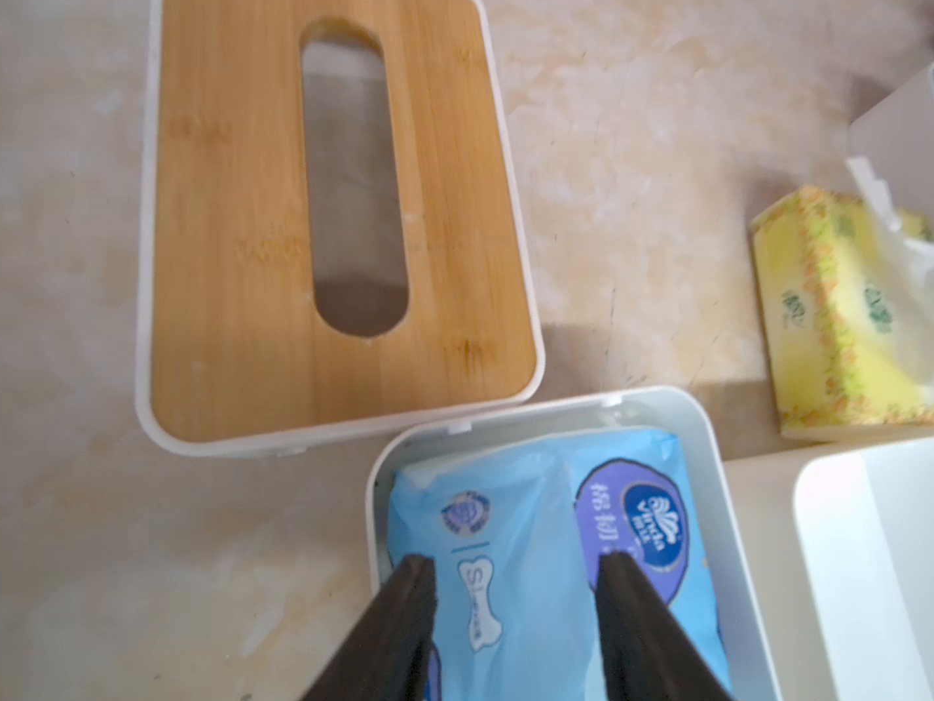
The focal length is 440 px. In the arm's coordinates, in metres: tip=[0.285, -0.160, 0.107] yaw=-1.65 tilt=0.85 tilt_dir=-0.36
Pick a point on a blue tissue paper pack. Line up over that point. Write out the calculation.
Blue tissue paper pack: at (523, 507)
Where the gripper would land: (472, 559)
Error right in the picture ≈ 0.016 m
Error up in the picture ≈ 0.012 m
Picture right, in the arm's axes = (cos(yaw), sin(yaw)) = (cos(-1.65), sin(-1.65)) = (-0.079, -0.997)
Picture up, in the arm's axes = (-sin(yaw), cos(yaw)) = (0.997, -0.079)
Move = error right · picture right + error up · picture up = 0.016 · (-0.079, -0.997) + 0.012 · (0.997, -0.079) = (0.011, -0.017) m
Goal = tip + move = (0.285, -0.160) + (0.011, -0.017) = (0.296, -0.177) m
Distance to move = √(0.011² + (-0.017)²) = 0.02025 m
Lined up before moving (within 0.02 m)? 0.02025 ≥ 0.02, so no
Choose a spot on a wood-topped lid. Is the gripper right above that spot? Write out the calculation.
Wood-topped lid: at (259, 214)
Where the gripper would land: (472, 559)
Error right in the picture ≈ -0.072 m
Error up in the picture ≈ 0.097 m
Picture right, in the arm's axes = (cos(yaw), sin(yaw)) = (cos(-1.65), sin(-1.65)) = (-0.079, -0.997)
Picture up, in the arm's axes = (-sin(yaw), cos(yaw)) = (0.997, -0.079)
Move = error right · picture right + error up · picture up = -0.072 · (-0.079, -0.997) + 0.097 · (0.997, -0.079) = (0.102, 0.064) m
Goal = tip + move = (0.285, -0.160) + (0.102, 0.064) = (0.387, -0.096) m
Distance to move = √(0.102² + 0.064²) = 0.120 m
Lined up (within 0.02 m)? 0.120 ≥ 0.02, so no
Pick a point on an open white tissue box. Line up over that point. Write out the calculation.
Open white tissue box: at (556, 410)
Where the gripper would land: (472, 559)
Error right in the picture ≈ 0.029 m
Error up in the picture ≈ 0.041 m
Picture right, in the arm's axes = (cos(yaw), sin(yaw)) = (cos(-1.65), sin(-1.65)) = (-0.079, -0.997)
Picture up, in the arm's axes = (-sin(yaw), cos(yaw)) = (0.997, -0.079)
Move = error right · picture right + error up · picture up = 0.029 · (-0.079, -0.997) + 0.041 · (0.997, -0.079) = (0.039, -0.032) m
Goal = tip + move = (0.285, -0.160) + (0.039, -0.032) = (0.324, -0.192) m
Distance to move = √(0.039² + (-0.032)²) = 0.050 m
Lined up before moving (within 0.02 m)? 0.050 ≥ 0.02, so no
